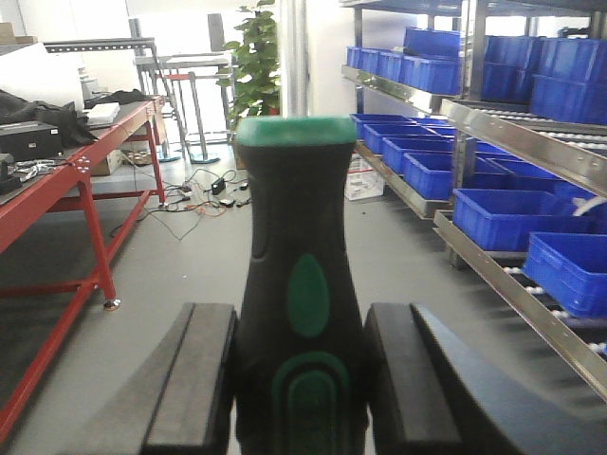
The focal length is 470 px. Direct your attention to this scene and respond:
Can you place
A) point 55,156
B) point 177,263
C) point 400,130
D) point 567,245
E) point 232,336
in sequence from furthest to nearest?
point 400,130 → point 177,263 → point 55,156 → point 567,245 → point 232,336

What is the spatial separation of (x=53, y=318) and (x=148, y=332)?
0.494 meters

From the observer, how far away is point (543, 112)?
199.6cm

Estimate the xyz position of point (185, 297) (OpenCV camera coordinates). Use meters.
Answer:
(-0.579, 0.413, 2.327)

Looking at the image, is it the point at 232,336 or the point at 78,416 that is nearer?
the point at 232,336

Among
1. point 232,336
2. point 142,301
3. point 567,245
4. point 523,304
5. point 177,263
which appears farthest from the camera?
point 177,263

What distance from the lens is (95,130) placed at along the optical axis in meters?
2.536

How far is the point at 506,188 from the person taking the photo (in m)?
2.486

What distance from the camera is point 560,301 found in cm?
154.0

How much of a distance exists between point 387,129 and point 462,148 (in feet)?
4.135

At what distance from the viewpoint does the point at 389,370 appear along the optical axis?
3.38 inches

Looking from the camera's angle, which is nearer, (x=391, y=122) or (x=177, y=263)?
(x=177, y=263)

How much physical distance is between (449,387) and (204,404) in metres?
0.041

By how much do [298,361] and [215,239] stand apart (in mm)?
2919

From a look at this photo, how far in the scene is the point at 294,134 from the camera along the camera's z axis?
0.089 meters

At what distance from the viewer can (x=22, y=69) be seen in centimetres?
260.1

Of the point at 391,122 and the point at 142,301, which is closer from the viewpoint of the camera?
the point at 142,301

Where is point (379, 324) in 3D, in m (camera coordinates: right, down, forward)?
(0.016, 0.023, 0.097)

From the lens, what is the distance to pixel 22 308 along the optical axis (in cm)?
230.6

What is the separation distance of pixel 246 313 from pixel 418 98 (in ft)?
7.674

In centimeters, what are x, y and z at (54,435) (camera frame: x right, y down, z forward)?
(-83.0, 74.4, 158.6)

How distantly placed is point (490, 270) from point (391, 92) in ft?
4.135

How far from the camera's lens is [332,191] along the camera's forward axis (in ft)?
0.316
